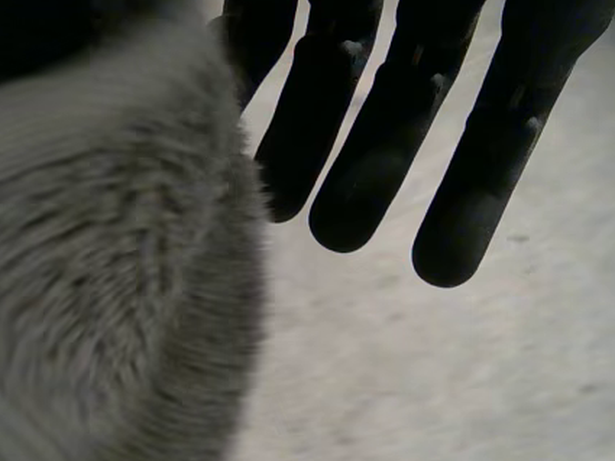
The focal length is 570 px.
Query: What's the z-distance of the spot at (245, 457) from the camera? Answer in a sentence.
Result: Measured from the camera, the spot at (245, 457) is 518 millimeters away.
Query: What's the z-distance of the spot at (345, 434) from the camera? Answer in a sentence.
Result: Measured from the camera, the spot at (345, 434) is 559 millimeters away.
Query: What's the z-distance of the spot at (501, 350) from the camera? Answer in a sentence.
Result: Measured from the camera, the spot at (501, 350) is 677 millimeters away.
Query: What's the z-distance of the spot at (353, 335) from the camera? Answer in a sentence.
Result: Measured from the camera, the spot at (353, 335) is 628 millimeters away.
Query: What's the z-distance of the spot at (343, 408) from the camera? Answer in a sentence.
Result: Measured from the camera, the spot at (343, 408) is 575 millimeters away.
Query: What's the z-distance of the spot at (552, 376) from the camera? Answer in a sentence.
Result: Measured from the camera, the spot at (552, 376) is 676 millimeters away.
